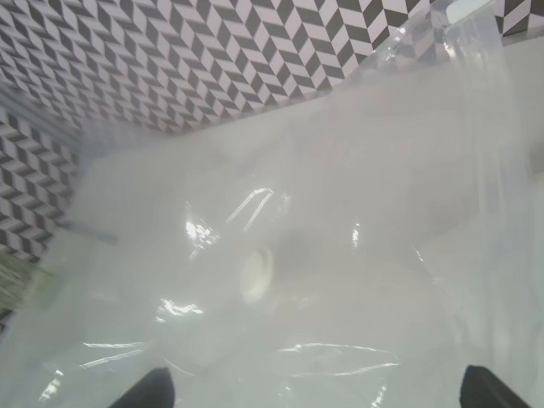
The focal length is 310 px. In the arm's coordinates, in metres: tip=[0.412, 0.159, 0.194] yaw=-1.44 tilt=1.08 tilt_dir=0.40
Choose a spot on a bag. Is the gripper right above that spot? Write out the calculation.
Bag: pixel (314, 299)
Spot straight below the gripper: (392, 389)
Offset right in the picture: about -0.059 m
Offset up in the picture: about 0.067 m
Picture right, in the arm's axes = (cos(yaw), sin(yaw)) = (cos(-1.44), sin(-1.44)) = (0.130, -0.991)
Picture up, in the arm's axes = (-sin(yaw), cos(yaw)) = (0.991, 0.130)
Move = offset right * picture right + offset up * picture up = -0.059 * (0.130, -0.991) + 0.067 * (0.991, 0.130) = (0.059, 0.067) m
Goal = tip + move = (0.412, 0.159) + (0.059, 0.067) = (0.471, 0.226) m
Length of the move = sqrt(0.059^2 + 0.067^2) = 0.089 m
Lined up (within 0.02 m)? 0.089 >= 0.02, so no
